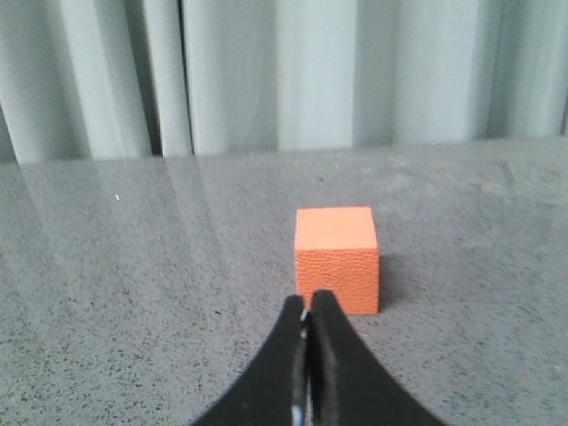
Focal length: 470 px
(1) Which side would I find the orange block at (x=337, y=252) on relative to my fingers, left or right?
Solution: The lateral correction needed for the orange block at (x=337, y=252) is to the right.
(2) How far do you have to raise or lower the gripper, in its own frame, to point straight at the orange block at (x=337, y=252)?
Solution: The up/down move of the end effector in its own frame that lines it up with the orange block at (x=337, y=252) is 8.3 cm down.
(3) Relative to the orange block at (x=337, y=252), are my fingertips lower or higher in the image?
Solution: The fingertips are lower in the image.
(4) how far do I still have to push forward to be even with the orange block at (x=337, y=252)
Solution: Moving straight along its axis, the tool tip reaches the level of the orange block at (x=337, y=252) after 20.3 cm.
